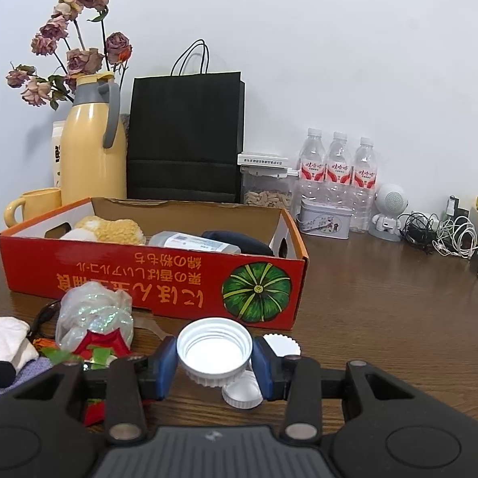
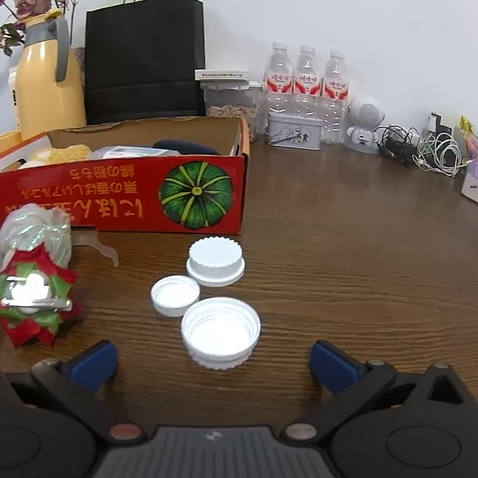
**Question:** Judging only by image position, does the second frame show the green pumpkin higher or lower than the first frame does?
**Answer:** Higher

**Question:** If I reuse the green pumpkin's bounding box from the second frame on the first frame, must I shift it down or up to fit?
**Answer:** Down

